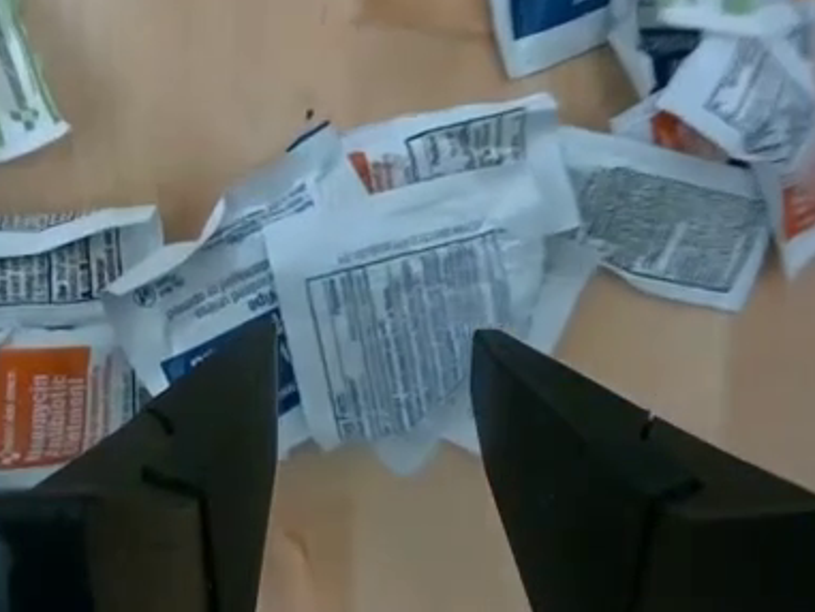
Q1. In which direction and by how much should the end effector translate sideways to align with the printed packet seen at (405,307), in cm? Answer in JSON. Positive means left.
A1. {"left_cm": -0.5}

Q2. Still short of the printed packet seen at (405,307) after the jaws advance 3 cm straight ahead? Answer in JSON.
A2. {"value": false}

